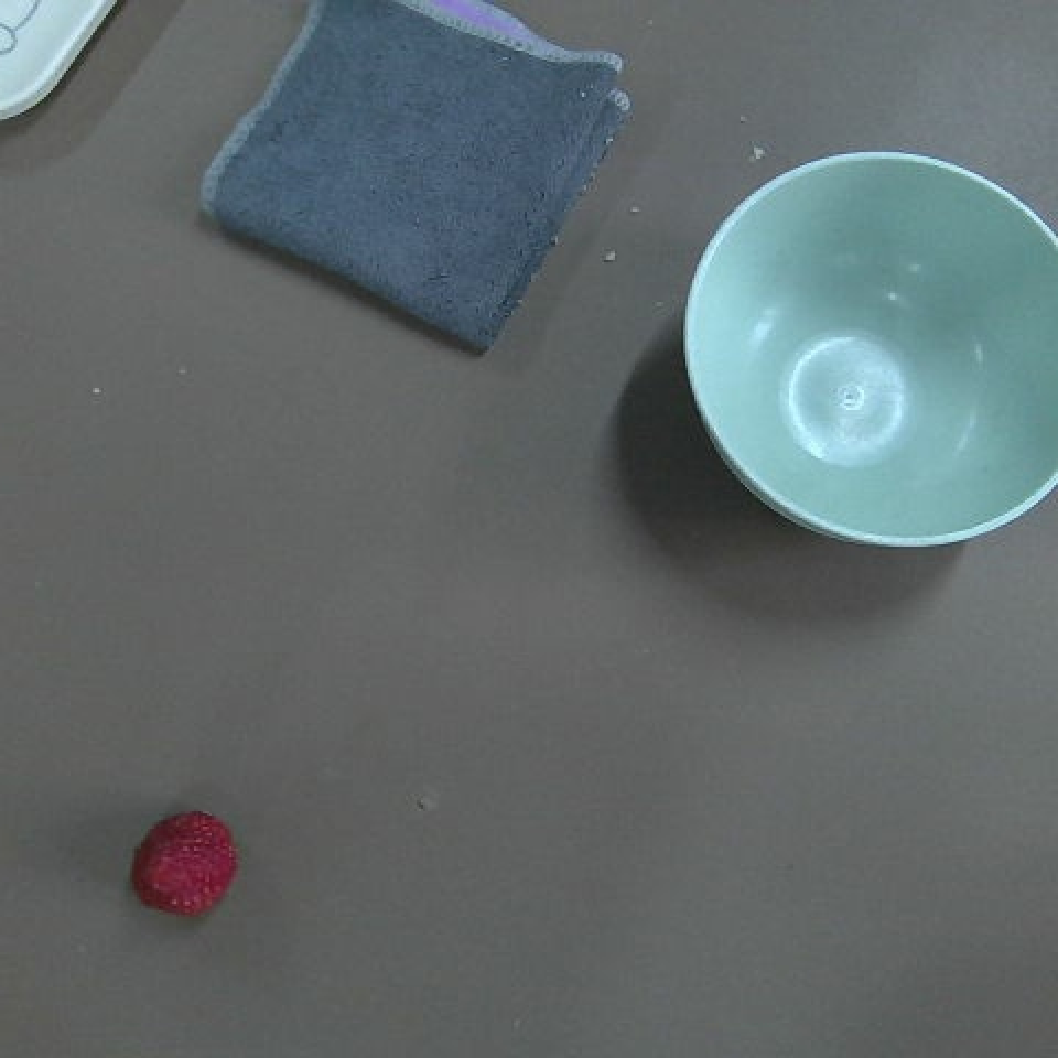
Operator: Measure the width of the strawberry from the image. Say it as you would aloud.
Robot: three centimetres
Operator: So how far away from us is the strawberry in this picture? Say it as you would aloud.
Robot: thirty-two centimetres
